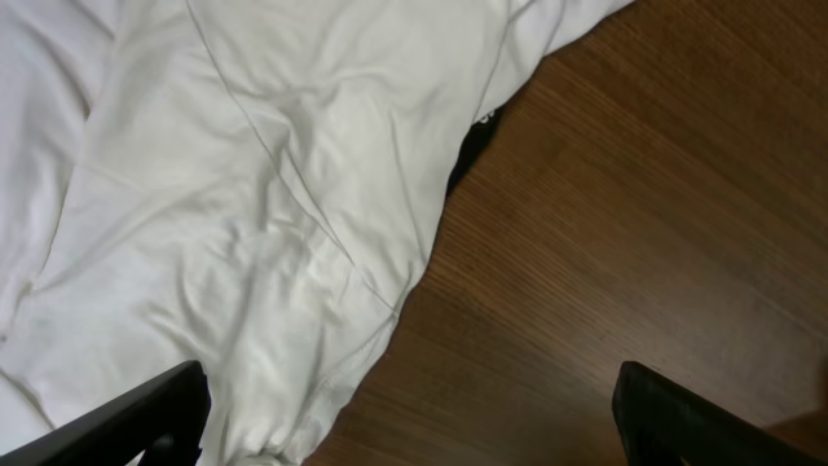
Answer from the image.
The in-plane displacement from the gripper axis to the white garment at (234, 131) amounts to 6.9 centimetres left and 3.6 centimetres up.
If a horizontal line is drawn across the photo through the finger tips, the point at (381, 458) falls below it.
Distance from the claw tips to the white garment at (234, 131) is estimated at 12.2 centimetres.
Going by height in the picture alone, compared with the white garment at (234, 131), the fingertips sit lower.
